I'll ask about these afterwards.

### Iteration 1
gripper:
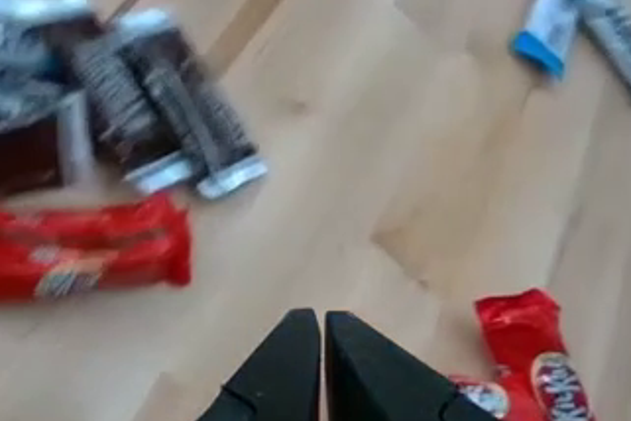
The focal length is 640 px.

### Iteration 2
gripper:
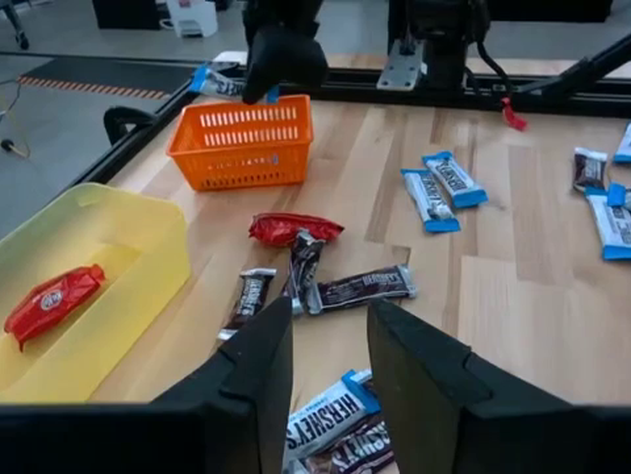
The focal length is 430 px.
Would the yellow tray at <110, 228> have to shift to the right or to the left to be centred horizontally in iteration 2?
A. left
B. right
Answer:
B. right
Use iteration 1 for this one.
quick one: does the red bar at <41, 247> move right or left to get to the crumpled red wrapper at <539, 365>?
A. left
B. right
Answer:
B. right
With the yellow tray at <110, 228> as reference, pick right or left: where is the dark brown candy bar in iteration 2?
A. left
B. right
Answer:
B. right
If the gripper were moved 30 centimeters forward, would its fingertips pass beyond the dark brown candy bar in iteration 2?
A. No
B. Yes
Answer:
B. Yes
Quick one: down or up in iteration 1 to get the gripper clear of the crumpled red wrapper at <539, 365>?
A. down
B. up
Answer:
B. up
